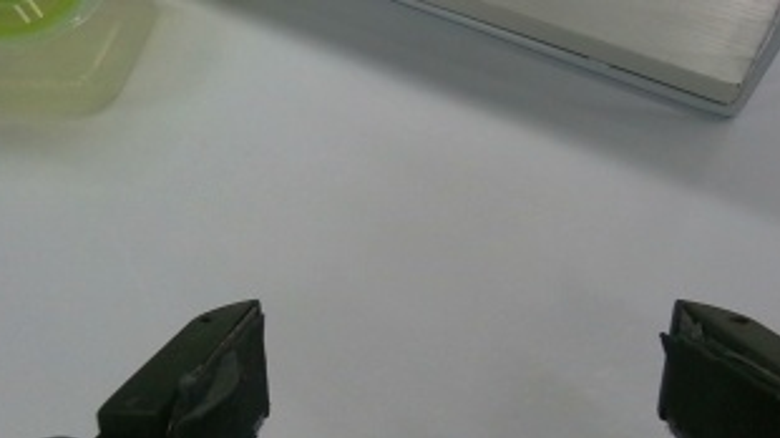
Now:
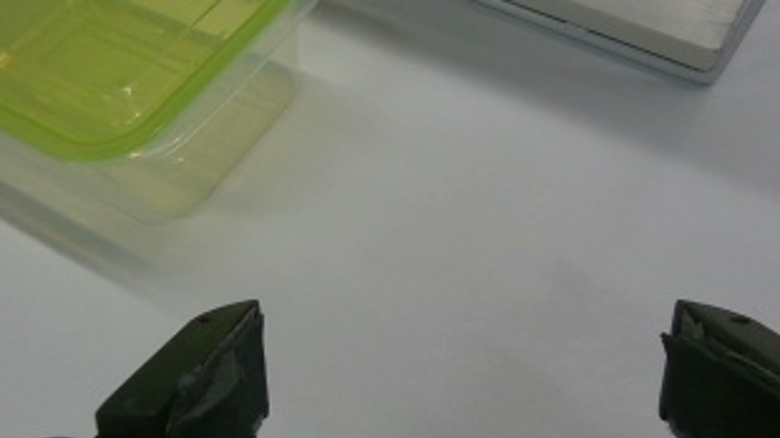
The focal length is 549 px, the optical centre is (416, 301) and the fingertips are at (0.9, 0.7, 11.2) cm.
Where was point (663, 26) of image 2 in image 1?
[683, 61]
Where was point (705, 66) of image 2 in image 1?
[727, 100]
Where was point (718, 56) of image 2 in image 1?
[740, 90]
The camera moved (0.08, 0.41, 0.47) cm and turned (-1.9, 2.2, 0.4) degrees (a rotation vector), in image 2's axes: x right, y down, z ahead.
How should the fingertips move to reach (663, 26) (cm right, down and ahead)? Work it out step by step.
Same point in image 1: (683, 61)
Lens distortion: small
Without the rotation = (683, 61) rotated by (1.9, -2.2, -0.4) degrees = (659, 42)
Shift in y = 42 - 26 = 16 px
Pixels from centre = 42 - 301 = -259 px
Depth = (focal length * move down - pixels from centre * move ahead) / shift = (549 * 0.41 - (-259) * 0.47) / 16 = (225.09 - (-121.73)) / 16 = 346.82 / 16 = 21.7 cm
Right of the camera = (x - centre x) * depth / focal length = (663 - 416) * 21.7 / 549 = 9.8 cm
Down from the camera = (y - centre y) * depth / focal length = (26 - 301) * 21.7 / 549 = -10.9 cm
Offset = (right, down, depth) - fingertips = (9.8, -10.9, 21.7) - (0.9, 0.7, 11.2) = (8.9, -11.6, 10.5) cm
If I closed now, would that point be between the fingertips? no
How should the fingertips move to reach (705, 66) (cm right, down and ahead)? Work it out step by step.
Same point in image 1: (727, 100)
Lens distortion: small
Without the rotation = (727, 100) rotated by (1.9, -2.2, -0.4) degrees = (702, 81)
Shift in y = 81 - 66 = 15 px
Pixels from centre = 81 - 301 = -220 px
Depth = (focal length * move down - pixels from centre * move ahead) / shift = (549 * 0.41 - (-220) * 0.47) / 15 = (225.09 - (-103.4)) / 15 = 328.49 / 15 = 21.9 cm
Right of the camera ~ 11.7 cm
Down from the camera ~ -9.5 cm
Offset = (right, down, depth) - fingertips = (11.7, -9.5, 21.9) - (0.9, 0.7, 11.2) = (10.8, -10.2, 10.7) cm
If I closed now, would that point be between the fingertips? no
